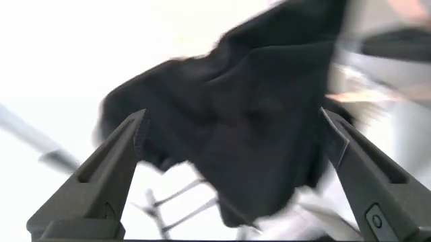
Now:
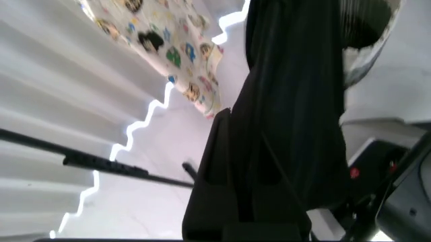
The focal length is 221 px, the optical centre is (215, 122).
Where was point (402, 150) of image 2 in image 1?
[330, 241]
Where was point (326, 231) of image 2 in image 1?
out of view
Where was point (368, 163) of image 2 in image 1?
out of view
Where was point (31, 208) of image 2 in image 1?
out of view
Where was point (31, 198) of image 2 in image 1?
out of view
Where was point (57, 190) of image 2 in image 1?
out of view
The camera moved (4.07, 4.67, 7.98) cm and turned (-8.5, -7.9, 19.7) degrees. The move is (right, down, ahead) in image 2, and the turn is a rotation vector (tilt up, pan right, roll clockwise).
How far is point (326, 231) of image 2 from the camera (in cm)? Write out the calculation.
Same point in image 1: out of view, so can't triangulate
Depth ≈ 68.1 cm
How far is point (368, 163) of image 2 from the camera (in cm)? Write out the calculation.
Same point in image 1: out of view, so can't triangulate
Depth ≈ 69.7 cm
